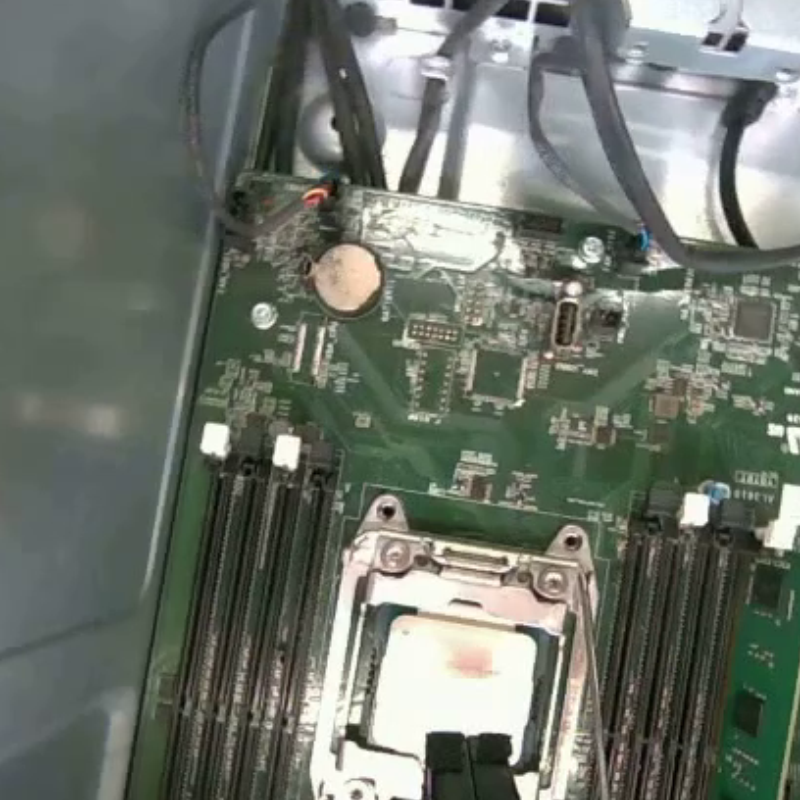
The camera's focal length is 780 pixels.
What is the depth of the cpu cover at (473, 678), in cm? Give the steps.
Real size ≈ 7.6 cm
Endpoints: (328, 656), (584, 695)
Size in the image = √((584 - 328)² + (695 - 656)²) = 259 px
Depth = focal length · real size / size in the image = 780 · 7.6 / 259 = 22.9 cm
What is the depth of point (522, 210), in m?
0.235
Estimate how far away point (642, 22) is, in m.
0.155
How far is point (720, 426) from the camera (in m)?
0.233
